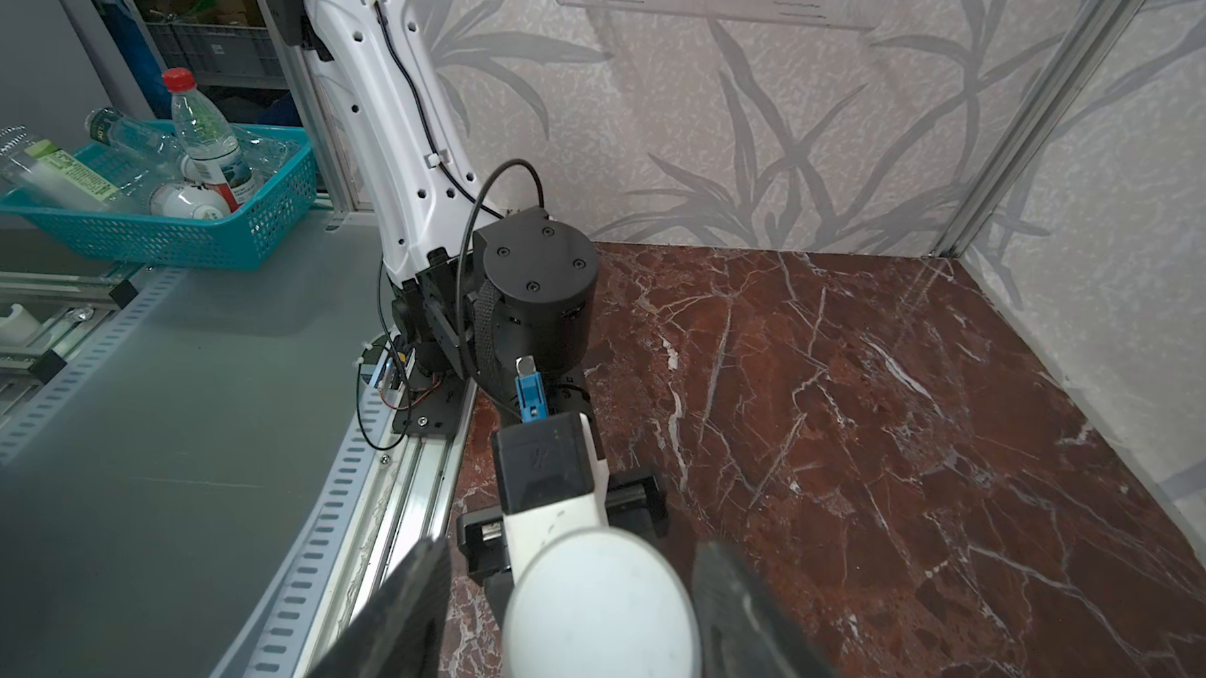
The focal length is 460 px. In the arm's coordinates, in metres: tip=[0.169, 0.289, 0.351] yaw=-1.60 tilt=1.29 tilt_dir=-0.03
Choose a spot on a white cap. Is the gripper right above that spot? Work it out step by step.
White cap: pixel (599, 611)
Spot straight below the gripper: (571, 558)
Gap right in the picture ≈ 0.006 m
Gap up in the picture ≈ -0.009 m
Picture right, in the arm's axes = (cos(yaw), sin(yaw)) = (cos(-1.60), sin(-1.60)) = (-0.029, -1.000)
Picture up, in the arm's axes = (-sin(yaw), cos(yaw)) = (1.000, -0.029)
Move = gap right × picture right + gap up × picture up = 0.006 × (-0.029, -1.000) + (-0.009) × (1.000, -0.029) = (-0.009, -0.006) m
Goal = tip + move = (0.169, 0.289) + (-0.009, -0.006) = (0.160, 0.283) m
Length of the move = √((-0.009)² + (-0.006)²) = 0.011 m
Lined up (within 0.02 m)? 0.011 < 0.02, so yes
